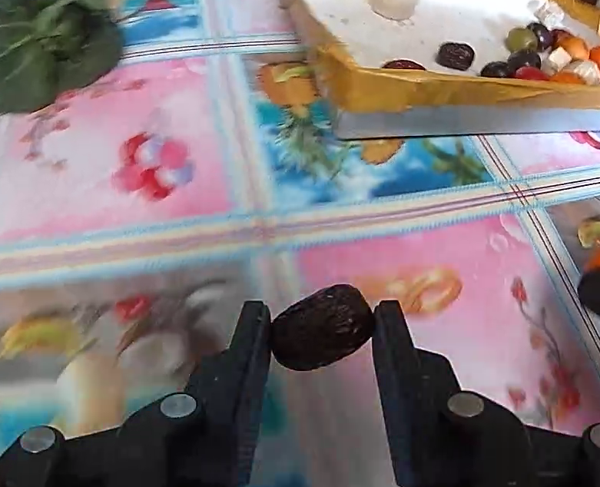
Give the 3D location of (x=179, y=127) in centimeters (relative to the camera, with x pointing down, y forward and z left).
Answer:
(-6.0, 23.9, 6.4)

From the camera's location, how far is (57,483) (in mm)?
63

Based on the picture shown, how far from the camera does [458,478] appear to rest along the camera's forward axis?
0.219ft

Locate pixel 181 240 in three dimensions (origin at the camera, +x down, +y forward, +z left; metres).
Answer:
(-0.001, 0.202, 0.052)

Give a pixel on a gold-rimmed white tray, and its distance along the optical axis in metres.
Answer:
(479, 101), 0.232 metres

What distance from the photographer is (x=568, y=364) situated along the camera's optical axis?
0.190 meters

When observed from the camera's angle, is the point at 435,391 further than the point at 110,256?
No

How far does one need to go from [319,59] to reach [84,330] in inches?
7.09

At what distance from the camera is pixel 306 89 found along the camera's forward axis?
0.885 feet

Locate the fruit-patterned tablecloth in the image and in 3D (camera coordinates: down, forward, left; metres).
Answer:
(171, 166), at (-0.037, 0.224, 0.063)

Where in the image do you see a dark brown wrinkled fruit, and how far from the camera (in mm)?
(325, 327), 115 mm

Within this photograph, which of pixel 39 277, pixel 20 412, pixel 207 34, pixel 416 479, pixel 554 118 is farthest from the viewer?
pixel 207 34

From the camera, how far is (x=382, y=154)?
248mm

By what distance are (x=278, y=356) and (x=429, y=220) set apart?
0.133 metres

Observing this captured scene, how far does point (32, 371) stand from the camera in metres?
0.161

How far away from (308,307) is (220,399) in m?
0.042

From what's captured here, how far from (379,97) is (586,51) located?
9.08 inches

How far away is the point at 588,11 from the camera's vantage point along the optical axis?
34.2cm

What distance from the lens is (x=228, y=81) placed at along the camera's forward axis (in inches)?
10.39

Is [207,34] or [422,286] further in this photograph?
[207,34]
